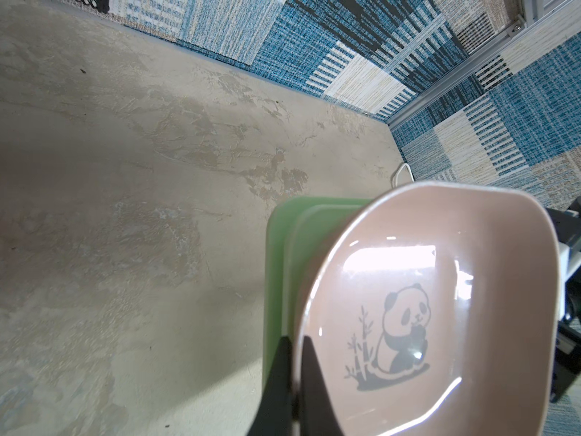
Q1. Looking at this photo, would you say point x=263, y=29 is nearer to the camera than point x=19, y=230?
(A) Yes
(B) No
A1. B

Q2. Looking at this photo, would you say point x=32, y=262 is nearer to the camera than point x=558, y=112?
(A) No
(B) Yes
A2. B

Q3. Looking at this photo, would you say point x=165, y=198 is nearer to the camera than point x=433, y=158?
(A) No
(B) Yes
A3. B

